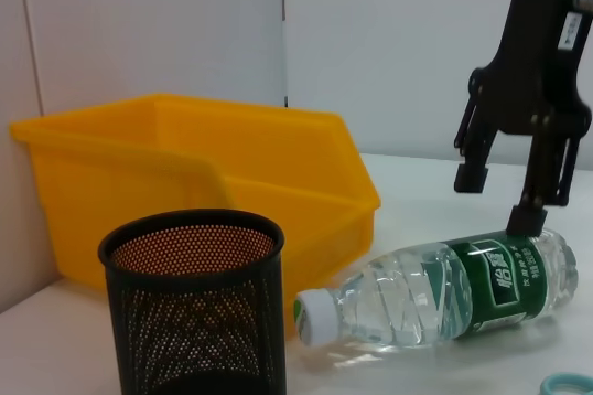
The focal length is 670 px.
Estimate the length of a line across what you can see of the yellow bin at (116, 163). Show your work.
Physical size ~ 23.8 cm
Opposite edges: (37, 181), (372, 221)
Apparent size = sqrt((372 - 37)**2 + (221 - 181)**2) = 337 px
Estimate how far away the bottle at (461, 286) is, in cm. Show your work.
Physical size ~ 18.0 cm
Opposite edges: (297, 324), (575, 260)
Apparent size = sqrt((575 - 297)**2 + (324 - 260)**2) = 285 px
Depth = focal length * physical size / apparent size = 670 * 18.0 / 285 = 42.3 cm
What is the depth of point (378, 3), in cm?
78.6
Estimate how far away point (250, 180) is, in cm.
53.0
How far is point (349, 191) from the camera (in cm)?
48.5
